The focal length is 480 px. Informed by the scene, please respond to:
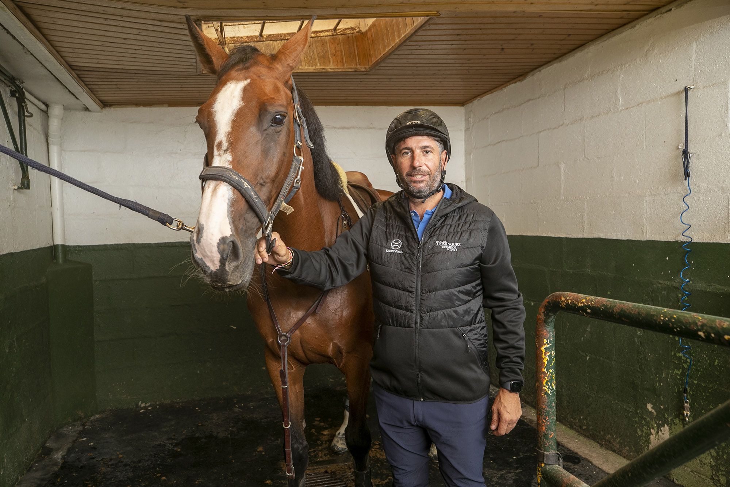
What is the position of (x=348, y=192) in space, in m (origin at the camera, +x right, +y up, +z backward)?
(-0.08, 0.25, -2.35)

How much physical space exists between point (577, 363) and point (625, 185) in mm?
1092

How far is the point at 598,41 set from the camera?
104 inches

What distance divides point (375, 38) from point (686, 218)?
192 cm

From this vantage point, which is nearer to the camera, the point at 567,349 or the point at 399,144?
the point at 399,144

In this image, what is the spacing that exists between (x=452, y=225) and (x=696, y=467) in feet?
5.70

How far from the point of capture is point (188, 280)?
3.67 m

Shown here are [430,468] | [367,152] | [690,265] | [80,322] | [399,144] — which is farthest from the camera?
[367,152]

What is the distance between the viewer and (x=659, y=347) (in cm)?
236

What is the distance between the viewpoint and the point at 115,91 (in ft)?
10.6

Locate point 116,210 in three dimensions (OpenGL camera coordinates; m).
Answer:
(-1.84, 0.24, -3.58)

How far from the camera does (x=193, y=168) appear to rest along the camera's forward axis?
3.71 metres

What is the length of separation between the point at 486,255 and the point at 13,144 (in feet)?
9.04

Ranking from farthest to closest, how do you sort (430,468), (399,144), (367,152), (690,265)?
(367,152), (430,468), (690,265), (399,144)

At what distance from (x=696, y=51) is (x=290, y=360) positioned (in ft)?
7.23

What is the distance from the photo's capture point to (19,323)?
8.62ft

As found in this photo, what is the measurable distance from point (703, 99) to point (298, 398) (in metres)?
2.17

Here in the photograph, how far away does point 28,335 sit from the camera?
2.76m

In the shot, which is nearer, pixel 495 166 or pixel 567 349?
pixel 567 349

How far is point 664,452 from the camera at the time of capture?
691 millimetres

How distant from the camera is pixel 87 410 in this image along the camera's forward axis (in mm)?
3416

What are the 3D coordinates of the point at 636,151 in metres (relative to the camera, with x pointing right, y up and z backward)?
(1.38, 0.47, -2.46)

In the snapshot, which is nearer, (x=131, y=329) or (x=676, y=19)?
(x=676, y=19)
